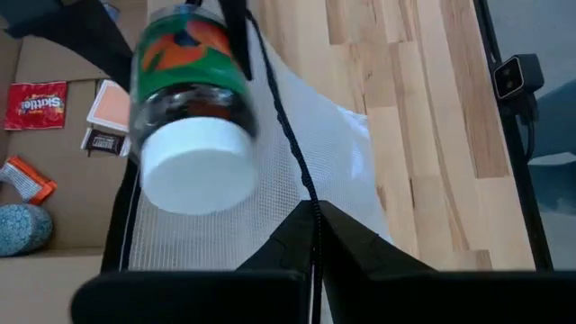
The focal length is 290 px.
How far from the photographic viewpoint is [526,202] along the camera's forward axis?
375mm

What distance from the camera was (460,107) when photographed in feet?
1.34

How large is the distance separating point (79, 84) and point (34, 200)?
0.18 m

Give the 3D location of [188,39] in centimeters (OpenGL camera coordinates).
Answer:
(-5.1, 6.2, -14.4)

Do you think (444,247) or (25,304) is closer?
(25,304)

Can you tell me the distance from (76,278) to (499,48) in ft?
1.98

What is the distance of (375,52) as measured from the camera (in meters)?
0.43

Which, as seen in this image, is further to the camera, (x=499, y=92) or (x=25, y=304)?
(x=499, y=92)

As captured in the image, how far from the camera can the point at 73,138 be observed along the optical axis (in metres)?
0.42

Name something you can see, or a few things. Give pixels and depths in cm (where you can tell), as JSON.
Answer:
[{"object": "orange card", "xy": [113, 103], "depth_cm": 41.6}, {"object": "white cap", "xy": [194, 171]}, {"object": "red candy bag", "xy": [36, 103], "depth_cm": 43.5}]

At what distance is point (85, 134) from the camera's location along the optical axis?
1.388 feet

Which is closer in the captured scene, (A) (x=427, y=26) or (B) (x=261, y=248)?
(B) (x=261, y=248)

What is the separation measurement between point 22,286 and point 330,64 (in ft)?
1.45

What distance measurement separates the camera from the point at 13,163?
412 mm

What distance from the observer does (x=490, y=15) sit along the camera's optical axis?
43.9cm

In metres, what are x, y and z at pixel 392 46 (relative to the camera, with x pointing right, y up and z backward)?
(0.154, 0.178, -0.435)

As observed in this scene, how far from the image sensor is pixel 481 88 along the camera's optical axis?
41.3cm

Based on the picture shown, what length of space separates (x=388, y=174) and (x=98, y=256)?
34.6cm
